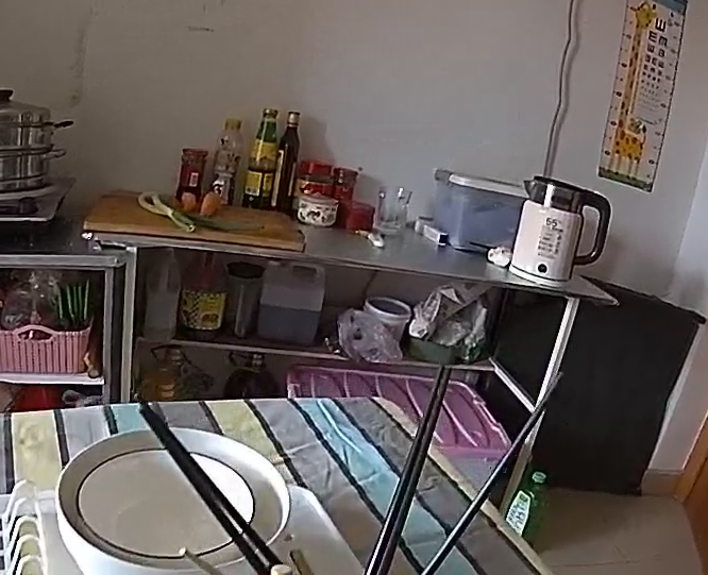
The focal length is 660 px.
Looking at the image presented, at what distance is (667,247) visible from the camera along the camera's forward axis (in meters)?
2.090

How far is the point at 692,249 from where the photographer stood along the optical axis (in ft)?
6.677

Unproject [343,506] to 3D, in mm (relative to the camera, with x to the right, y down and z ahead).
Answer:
(-7, 190, 550)

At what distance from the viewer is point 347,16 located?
1.634 metres

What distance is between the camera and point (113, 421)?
60.0 centimetres

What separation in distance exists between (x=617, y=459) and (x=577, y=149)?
101.3 cm

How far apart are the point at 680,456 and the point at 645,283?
626 millimetres

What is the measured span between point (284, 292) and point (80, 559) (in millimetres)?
1318

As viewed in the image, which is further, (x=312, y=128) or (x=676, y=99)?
(x=676, y=99)

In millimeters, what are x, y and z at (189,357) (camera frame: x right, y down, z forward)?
(-436, 181, 1702)

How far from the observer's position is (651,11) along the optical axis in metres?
1.806

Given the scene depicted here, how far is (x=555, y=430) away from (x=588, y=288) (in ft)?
1.974

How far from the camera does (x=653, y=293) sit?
212.1 cm

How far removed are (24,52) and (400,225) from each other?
106.0cm

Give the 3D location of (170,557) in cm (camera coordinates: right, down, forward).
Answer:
(-10.5, 15.2, 34.1)

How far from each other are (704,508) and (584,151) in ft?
3.986

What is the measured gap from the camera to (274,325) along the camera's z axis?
5.493 ft

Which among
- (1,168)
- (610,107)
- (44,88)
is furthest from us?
(610,107)

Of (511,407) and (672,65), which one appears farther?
(672,65)

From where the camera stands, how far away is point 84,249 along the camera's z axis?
1.204 meters

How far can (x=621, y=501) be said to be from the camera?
6.672 feet

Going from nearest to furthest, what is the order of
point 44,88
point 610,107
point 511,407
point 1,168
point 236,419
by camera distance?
point 236,419 → point 1,168 → point 44,88 → point 511,407 → point 610,107

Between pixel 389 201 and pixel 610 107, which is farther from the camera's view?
pixel 610 107
